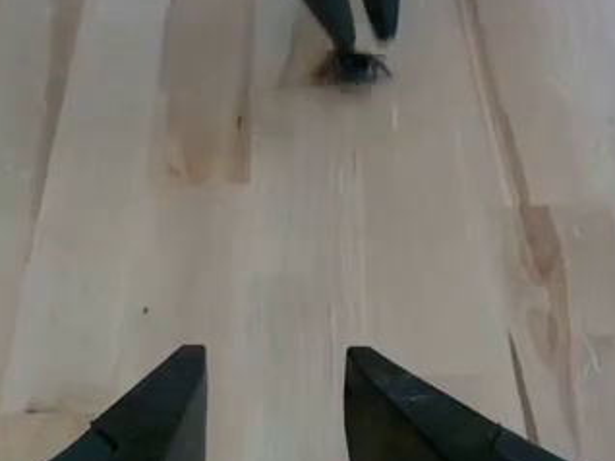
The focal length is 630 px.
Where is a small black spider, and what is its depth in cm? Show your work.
Location: (351, 66)
Endpoints: (320, 67), (385, 67)
Size in pixels = 385 − 320 = 65 px
True size ≈ 2.8 cm
Depth = focal length × true size ÷ size in pixels = 630 × 2.8 ÷ 65 = 27.1 cm
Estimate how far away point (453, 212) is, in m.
0.232
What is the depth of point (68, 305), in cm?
23.6
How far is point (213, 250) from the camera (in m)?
0.238
